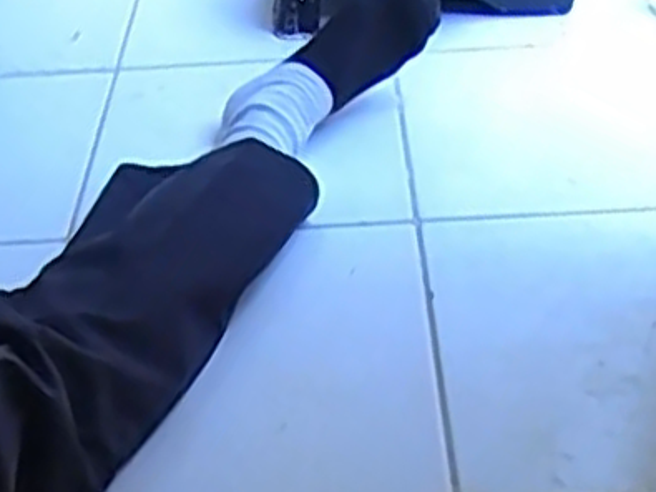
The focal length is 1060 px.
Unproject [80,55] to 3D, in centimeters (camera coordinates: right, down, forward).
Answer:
(-27.8, -21.3, 117.9)

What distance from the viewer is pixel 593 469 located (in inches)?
26.97

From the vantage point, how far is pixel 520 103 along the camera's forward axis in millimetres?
1088

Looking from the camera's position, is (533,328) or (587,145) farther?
(587,145)

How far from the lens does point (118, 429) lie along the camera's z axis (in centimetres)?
67.6

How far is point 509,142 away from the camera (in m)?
1.039

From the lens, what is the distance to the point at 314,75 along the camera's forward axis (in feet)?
3.072

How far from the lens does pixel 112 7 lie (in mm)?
1296

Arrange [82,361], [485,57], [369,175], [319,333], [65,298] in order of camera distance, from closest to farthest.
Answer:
[82,361] < [65,298] < [319,333] < [369,175] < [485,57]

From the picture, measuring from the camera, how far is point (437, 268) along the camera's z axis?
2.854ft

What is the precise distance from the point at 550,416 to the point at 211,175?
1.181 ft

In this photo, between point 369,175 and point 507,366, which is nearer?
point 507,366

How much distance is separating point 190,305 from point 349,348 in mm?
136

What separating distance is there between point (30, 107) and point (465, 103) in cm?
46.1

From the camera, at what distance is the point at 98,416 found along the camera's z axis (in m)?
0.655

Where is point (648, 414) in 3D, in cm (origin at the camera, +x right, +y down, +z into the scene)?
(21.5, 11.3, 71.9)

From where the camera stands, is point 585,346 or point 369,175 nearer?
point 585,346

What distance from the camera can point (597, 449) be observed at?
0.699m

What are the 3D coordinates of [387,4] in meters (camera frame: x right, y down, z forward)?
(0.057, -0.228, 0.995)

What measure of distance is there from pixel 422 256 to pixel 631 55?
0.529 meters

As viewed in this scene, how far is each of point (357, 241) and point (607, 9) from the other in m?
0.531

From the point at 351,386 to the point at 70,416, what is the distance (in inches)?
8.80

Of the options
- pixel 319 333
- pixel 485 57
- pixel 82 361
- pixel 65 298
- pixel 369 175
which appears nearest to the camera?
pixel 82 361
